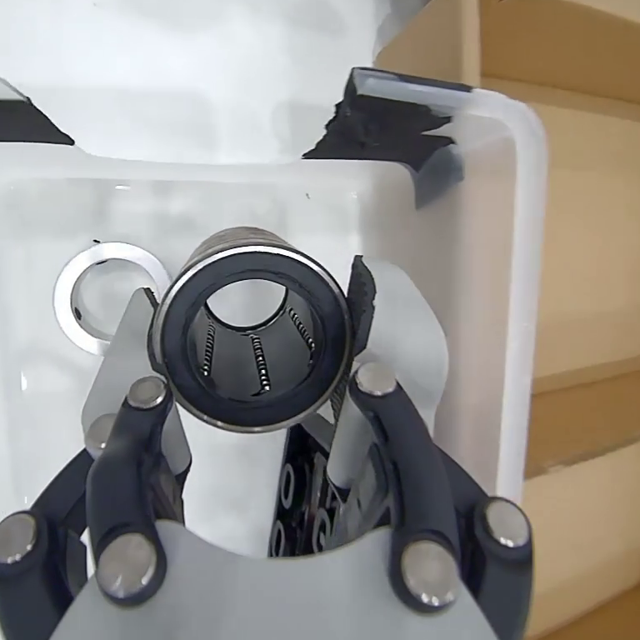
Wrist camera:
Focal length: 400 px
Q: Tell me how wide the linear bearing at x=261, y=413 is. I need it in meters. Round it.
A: 0.05
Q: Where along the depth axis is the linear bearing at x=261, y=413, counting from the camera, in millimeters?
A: 108
